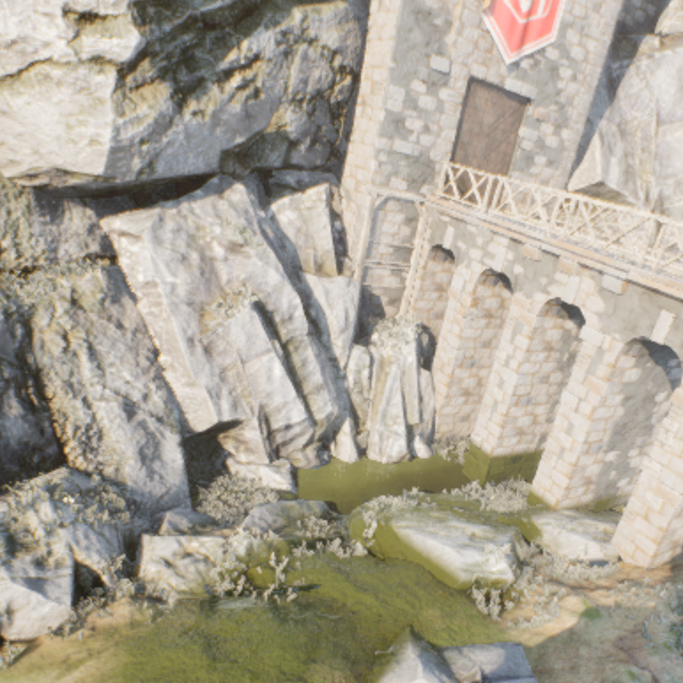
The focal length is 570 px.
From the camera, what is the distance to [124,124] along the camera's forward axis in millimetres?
15495

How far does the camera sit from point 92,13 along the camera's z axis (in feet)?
48.6

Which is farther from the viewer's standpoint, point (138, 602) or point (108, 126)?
point (108, 126)

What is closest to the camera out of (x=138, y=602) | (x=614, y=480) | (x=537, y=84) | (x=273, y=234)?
(x=138, y=602)

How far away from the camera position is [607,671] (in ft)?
30.7

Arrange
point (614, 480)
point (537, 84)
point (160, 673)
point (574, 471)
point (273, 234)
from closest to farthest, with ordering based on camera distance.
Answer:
point (160, 673) < point (574, 471) < point (614, 480) < point (273, 234) < point (537, 84)

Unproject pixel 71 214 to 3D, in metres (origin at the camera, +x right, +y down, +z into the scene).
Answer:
(-6.85, -3.10, 16.54)

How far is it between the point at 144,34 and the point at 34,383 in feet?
28.2

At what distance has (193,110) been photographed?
54.6ft

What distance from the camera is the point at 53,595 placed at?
1126 cm

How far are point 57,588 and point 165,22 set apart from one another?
1320 cm

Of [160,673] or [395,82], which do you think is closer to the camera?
[160,673]

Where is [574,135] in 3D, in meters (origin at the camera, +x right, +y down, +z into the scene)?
(9.35, -8.02, 22.62)

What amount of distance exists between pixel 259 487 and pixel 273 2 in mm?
13779

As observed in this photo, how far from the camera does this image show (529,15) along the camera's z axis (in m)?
19.9

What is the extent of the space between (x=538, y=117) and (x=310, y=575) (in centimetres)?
1827

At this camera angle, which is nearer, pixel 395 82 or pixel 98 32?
pixel 98 32

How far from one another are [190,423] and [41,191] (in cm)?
688

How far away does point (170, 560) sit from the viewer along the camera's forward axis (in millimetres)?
12658

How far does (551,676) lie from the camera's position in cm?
944

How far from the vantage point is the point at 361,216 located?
20.2 metres

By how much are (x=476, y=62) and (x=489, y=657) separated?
60.0 feet

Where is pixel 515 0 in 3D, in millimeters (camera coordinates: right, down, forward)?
(5819, -10857, 19362)
